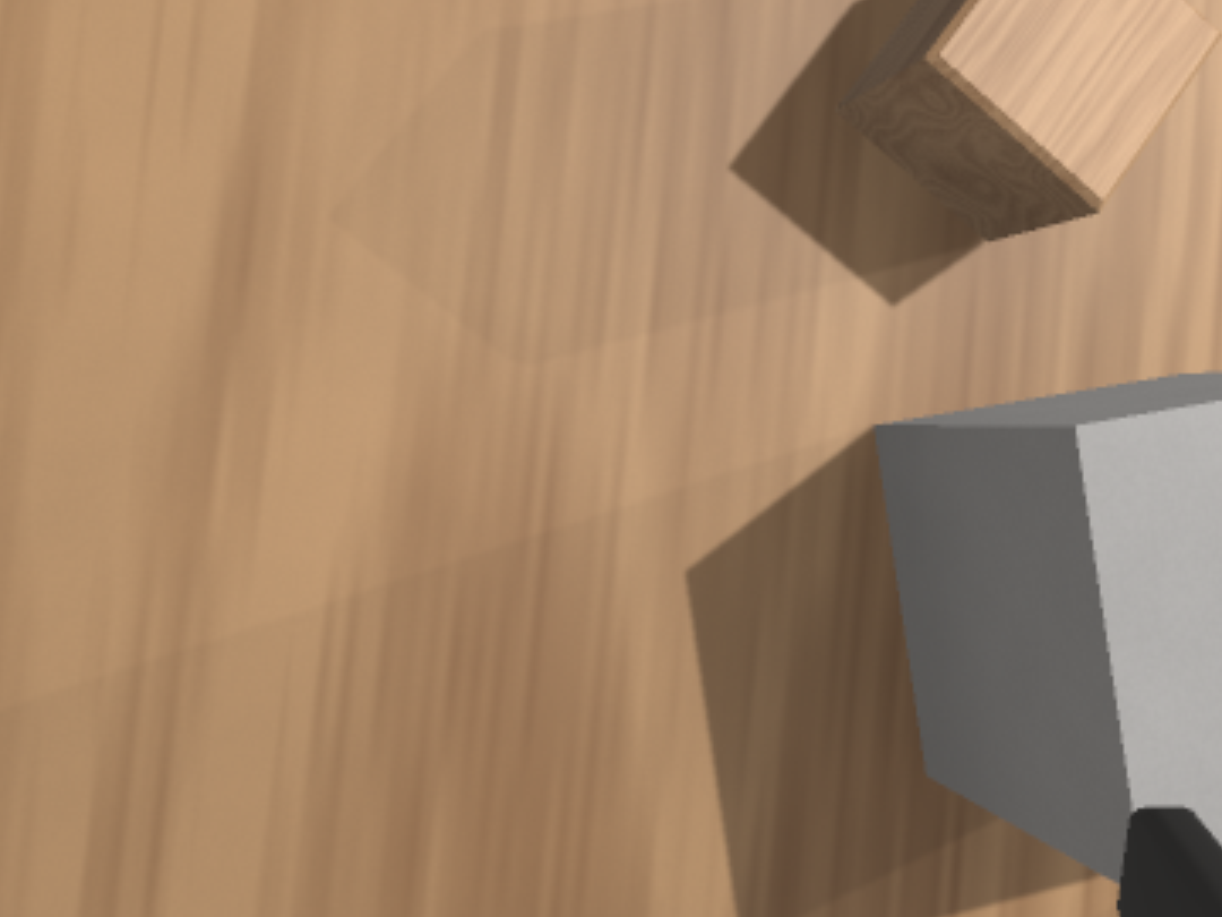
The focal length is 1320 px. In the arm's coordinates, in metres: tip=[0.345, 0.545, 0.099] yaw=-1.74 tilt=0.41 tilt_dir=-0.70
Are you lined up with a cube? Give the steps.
Cube: pixel (1210, 609)
Going straight down, the gripper lands at: (401, 647)
Gap right in the image ≈ 0.092 m
Gap up in the image ≈ 0.011 m
Image right, in the arm's axes = (cos(yaw), sin(yaw)) = (cos(-1.74), sin(-1.74)) = (-0.168, -0.986)
Image up, in the arm's axes = (-sin(yaw), cos(yaw)) = (0.986, -0.168)
Move = gap right * image right + gap up * image up = 0.092 * (-0.168, -0.986) + 0.011 * (0.986, -0.168) = (-0.005, -0.093) m
Goal = tip + move = (0.345, 0.545) + (-0.005, -0.093) = (0.340, 0.452) m
Distance to move = sqrt((-0.005)^2 + (-0.093)^2) = 0.093 m
Lined up (within 0.02 m)? 0.093 >= 0.02, so no
